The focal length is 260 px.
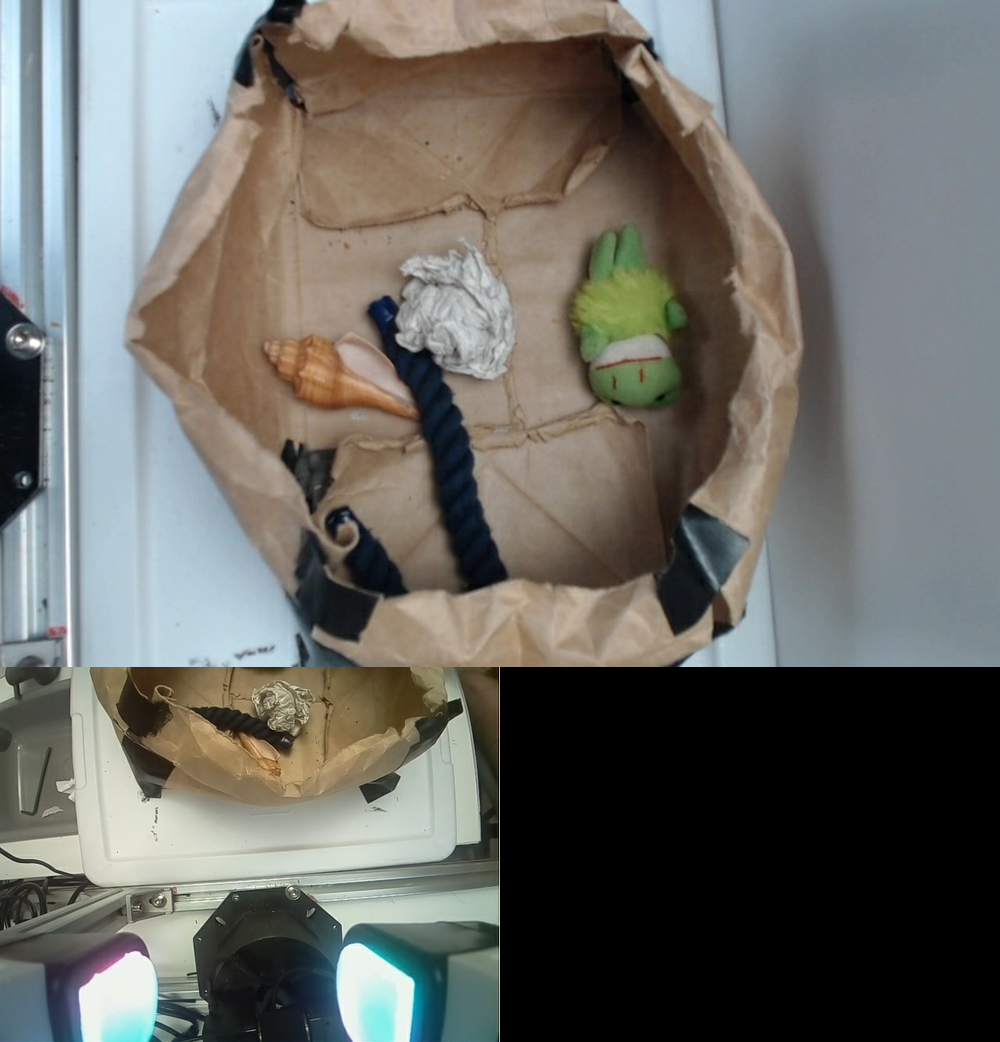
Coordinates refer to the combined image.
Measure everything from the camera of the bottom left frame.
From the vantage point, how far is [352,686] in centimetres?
26.7

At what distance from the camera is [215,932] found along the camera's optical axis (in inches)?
11.24

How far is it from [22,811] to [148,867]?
27.9cm

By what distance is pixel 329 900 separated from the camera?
0.967 feet

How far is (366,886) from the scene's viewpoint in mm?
294

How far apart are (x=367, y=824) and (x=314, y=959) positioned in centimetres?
16.9

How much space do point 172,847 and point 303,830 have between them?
15.0 centimetres

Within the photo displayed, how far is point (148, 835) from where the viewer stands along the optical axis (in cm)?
29.6

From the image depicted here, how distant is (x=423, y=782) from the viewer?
282 mm

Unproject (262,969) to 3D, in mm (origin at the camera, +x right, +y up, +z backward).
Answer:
(20, -88, -204)

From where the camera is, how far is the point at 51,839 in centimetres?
32.8

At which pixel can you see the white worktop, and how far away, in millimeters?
(258,842), 292 millimeters

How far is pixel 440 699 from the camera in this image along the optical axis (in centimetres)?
15.1

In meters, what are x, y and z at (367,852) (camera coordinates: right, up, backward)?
(0.147, 0.007, -0.287)

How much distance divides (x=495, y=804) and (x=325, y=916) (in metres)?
0.259

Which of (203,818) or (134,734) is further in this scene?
(203,818)

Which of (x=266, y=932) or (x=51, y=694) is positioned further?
(x=51, y=694)
